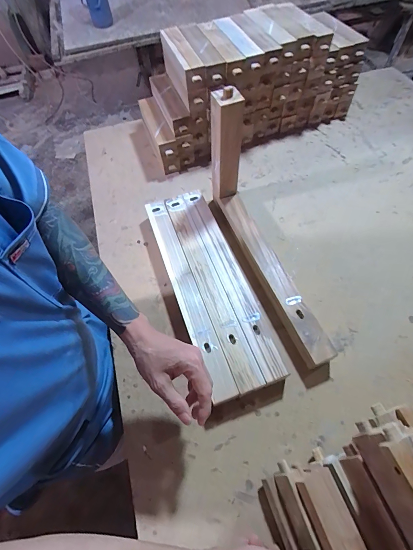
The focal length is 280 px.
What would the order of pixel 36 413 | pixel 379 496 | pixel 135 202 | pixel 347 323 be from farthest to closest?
pixel 135 202 → pixel 347 323 → pixel 379 496 → pixel 36 413

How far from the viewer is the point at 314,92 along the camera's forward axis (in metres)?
0.760

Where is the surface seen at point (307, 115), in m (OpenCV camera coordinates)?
(0.294, -0.464, 0.827)

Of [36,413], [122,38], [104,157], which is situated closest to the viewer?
[36,413]

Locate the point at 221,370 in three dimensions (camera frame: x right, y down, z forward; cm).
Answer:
(2.4, 16.1, 47.6)

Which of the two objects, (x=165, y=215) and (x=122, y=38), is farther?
(x=122, y=38)

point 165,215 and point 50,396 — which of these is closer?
point 50,396

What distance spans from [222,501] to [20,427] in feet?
1.044

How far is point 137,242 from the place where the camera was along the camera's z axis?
66.5 cm

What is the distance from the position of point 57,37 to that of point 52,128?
0.787m

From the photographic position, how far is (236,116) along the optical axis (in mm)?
514

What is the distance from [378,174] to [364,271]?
11.98 inches

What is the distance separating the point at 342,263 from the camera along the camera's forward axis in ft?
1.994

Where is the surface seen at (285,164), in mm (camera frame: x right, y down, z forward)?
(213, -297, 765)

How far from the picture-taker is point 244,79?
0.654 m

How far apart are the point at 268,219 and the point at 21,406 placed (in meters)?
0.589

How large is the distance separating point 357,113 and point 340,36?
0.716 feet

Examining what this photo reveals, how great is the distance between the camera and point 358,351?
527 mm

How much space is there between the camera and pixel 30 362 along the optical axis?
0.933ft

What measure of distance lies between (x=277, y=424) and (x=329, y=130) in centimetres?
79.5

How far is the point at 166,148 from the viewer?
0.711 m

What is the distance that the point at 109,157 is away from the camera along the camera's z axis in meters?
0.836

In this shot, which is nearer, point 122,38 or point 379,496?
point 379,496
